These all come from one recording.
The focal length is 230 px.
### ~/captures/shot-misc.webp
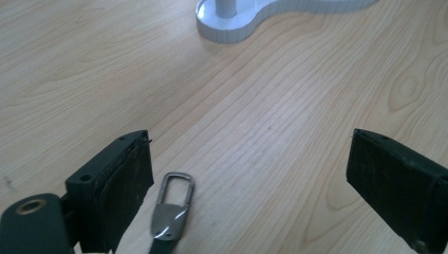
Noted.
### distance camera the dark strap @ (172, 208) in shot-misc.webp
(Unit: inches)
5.7 inches.

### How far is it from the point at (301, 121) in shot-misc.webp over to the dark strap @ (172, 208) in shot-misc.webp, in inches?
4.5 inches.

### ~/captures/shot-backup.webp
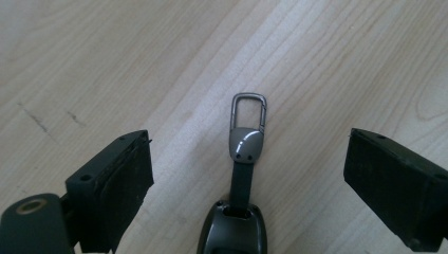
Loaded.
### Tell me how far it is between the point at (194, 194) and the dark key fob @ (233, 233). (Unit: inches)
1.3 inches.

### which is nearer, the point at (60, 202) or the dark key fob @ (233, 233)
The point at (60, 202).

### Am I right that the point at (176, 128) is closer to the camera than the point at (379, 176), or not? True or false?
False.

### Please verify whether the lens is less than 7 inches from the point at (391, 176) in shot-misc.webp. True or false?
True.

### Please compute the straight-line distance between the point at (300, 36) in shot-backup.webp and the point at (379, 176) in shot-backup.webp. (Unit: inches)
3.9 inches.

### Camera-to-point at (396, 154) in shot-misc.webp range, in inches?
2.9 inches.

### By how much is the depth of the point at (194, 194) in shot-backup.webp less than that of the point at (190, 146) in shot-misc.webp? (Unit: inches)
0.9 inches.

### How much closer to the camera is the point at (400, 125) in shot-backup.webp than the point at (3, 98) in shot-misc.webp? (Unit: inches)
2.1 inches.

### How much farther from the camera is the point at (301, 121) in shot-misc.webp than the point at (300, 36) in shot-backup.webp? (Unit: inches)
1.4 inches.

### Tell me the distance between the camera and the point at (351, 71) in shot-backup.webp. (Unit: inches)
5.5 inches.

